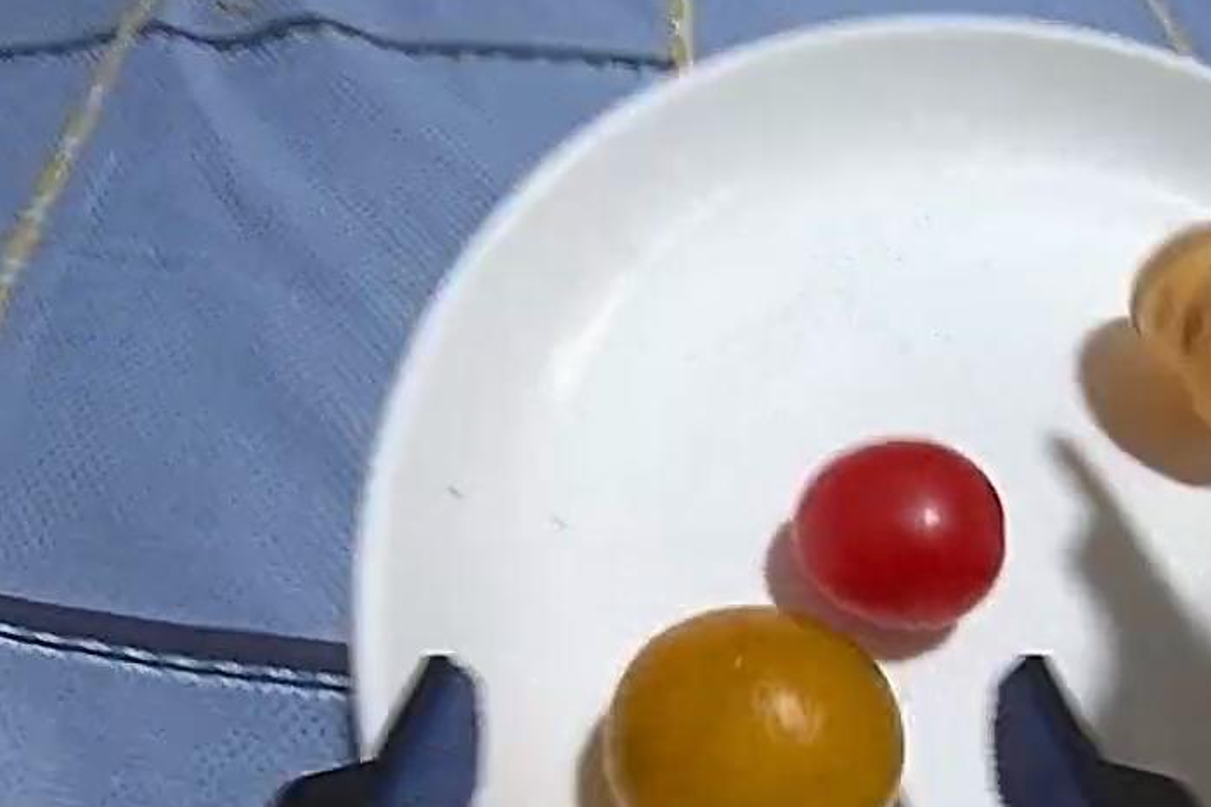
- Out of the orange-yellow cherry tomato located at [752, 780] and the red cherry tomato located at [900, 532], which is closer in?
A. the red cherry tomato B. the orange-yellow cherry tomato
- B
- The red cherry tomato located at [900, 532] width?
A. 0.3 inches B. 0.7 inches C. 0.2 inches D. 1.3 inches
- D
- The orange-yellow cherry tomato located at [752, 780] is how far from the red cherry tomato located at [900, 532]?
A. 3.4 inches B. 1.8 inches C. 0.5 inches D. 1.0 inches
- B
